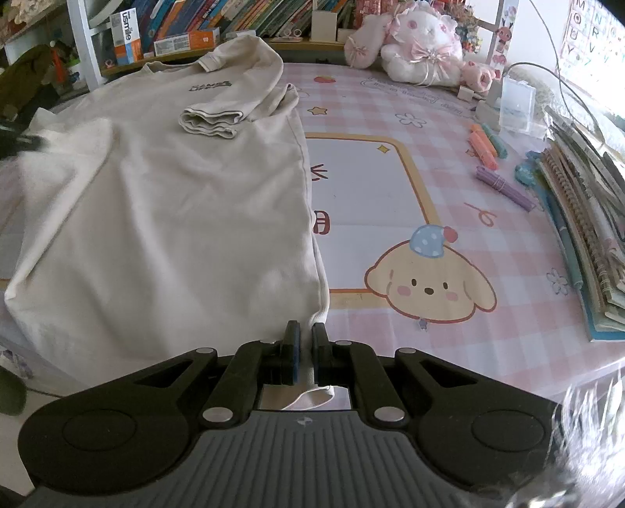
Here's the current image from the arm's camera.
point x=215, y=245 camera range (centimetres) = 20.0
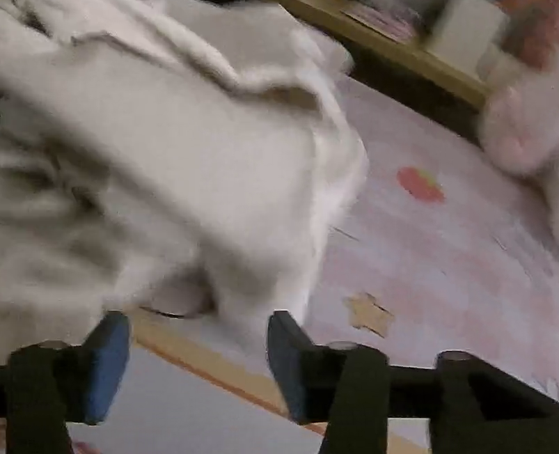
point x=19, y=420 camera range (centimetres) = 6.4
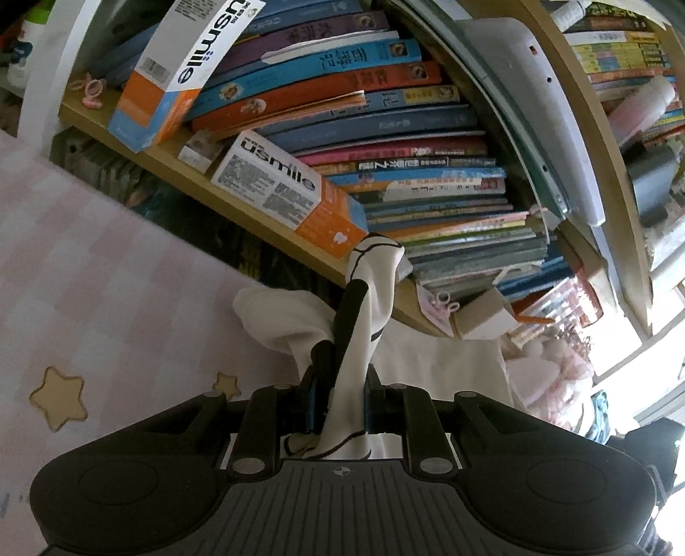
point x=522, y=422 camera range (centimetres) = 7.2
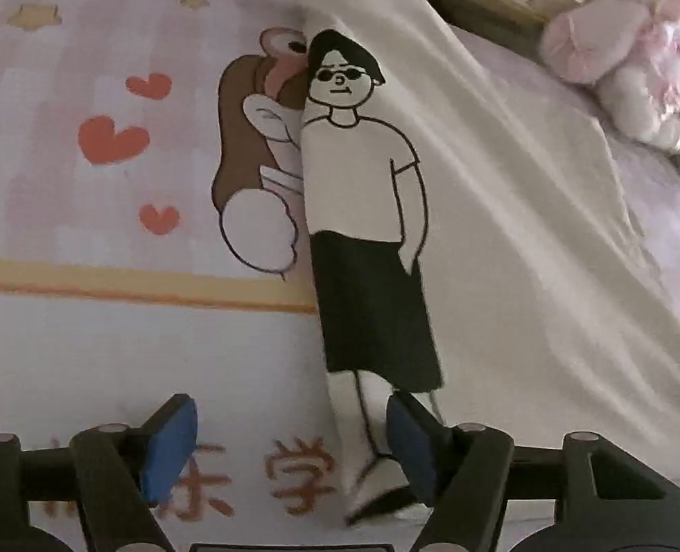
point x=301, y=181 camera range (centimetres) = 24.0
